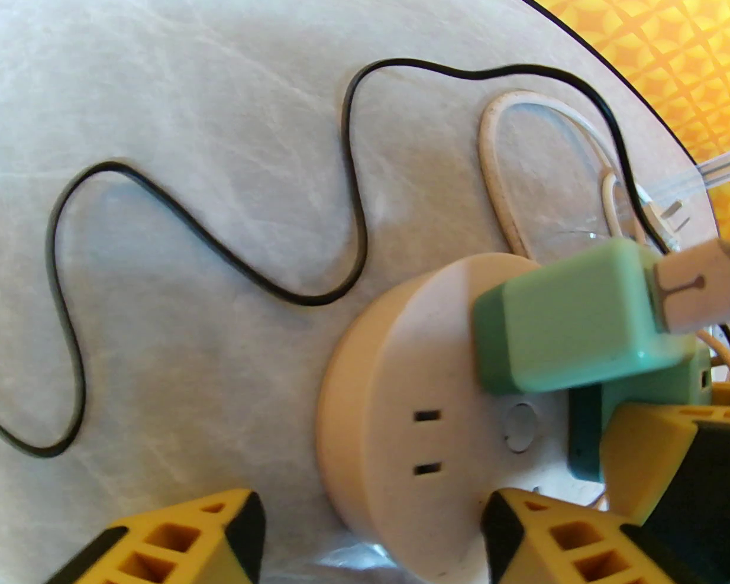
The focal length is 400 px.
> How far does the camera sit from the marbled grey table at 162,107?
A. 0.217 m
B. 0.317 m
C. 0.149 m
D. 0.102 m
D. 0.102 m
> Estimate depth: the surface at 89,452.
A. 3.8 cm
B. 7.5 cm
B. 7.5 cm
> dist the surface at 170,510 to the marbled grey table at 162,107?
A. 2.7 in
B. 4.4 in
B. 4.4 in
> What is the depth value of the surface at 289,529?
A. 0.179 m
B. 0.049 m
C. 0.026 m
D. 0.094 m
D. 0.094 m
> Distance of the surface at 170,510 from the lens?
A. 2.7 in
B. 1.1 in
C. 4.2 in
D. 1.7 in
A. 2.7 in
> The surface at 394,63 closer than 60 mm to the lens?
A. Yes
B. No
B. No
